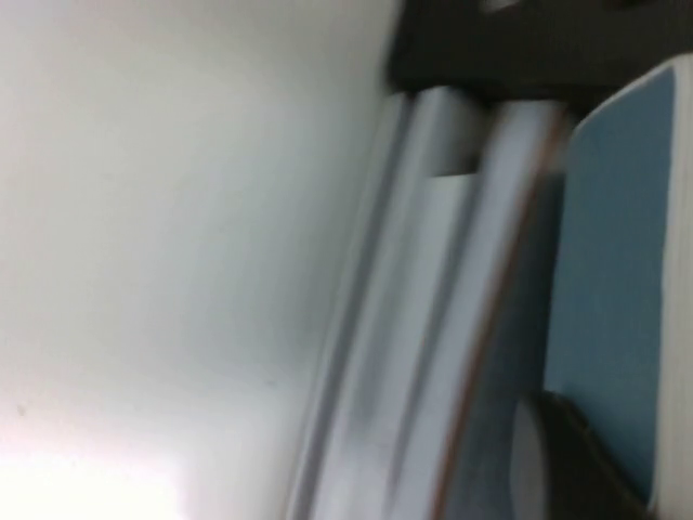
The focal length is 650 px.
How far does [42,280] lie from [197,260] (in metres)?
0.049

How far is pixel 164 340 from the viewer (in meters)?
0.212

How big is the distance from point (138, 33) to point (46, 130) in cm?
3.9

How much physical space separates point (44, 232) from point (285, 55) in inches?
3.90

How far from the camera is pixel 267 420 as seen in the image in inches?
9.83

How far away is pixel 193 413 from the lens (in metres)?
0.225

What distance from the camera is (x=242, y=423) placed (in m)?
0.241

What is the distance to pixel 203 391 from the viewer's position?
226mm

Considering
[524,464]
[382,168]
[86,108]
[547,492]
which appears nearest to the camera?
[547,492]

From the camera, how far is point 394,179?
23.6cm

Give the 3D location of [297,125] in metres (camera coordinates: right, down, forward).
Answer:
(-0.016, -0.051, 0.233)

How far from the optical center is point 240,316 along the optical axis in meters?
0.231

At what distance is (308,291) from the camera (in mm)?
252

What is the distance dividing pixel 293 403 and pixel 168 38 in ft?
0.462

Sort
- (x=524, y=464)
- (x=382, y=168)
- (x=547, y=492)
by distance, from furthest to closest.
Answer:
(x=382, y=168) > (x=524, y=464) > (x=547, y=492)

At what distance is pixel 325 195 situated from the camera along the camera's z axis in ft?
0.817

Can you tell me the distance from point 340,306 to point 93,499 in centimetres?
10.5

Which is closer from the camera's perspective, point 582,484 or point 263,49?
point 582,484

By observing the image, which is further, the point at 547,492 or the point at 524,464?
the point at 524,464

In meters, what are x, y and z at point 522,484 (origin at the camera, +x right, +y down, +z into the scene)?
(0.028, 0.034, 0.103)

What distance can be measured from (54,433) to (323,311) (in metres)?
0.106

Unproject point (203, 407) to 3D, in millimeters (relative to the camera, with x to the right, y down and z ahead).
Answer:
(-48, 48, 227)
